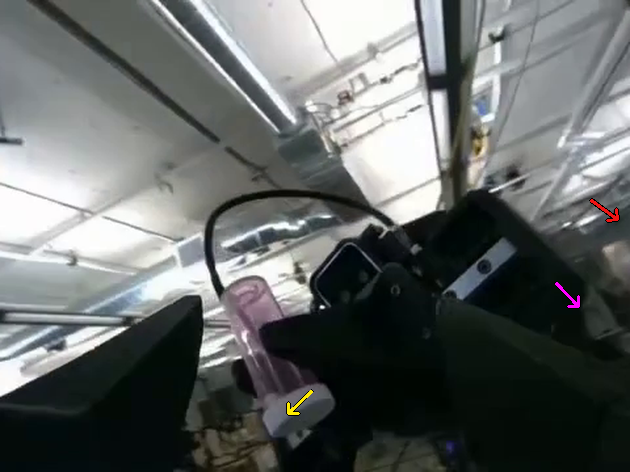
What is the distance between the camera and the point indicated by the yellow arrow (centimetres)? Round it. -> 15
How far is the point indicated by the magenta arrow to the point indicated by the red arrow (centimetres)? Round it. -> 523
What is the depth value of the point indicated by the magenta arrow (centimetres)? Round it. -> 18
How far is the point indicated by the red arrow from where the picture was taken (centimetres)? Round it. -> 450
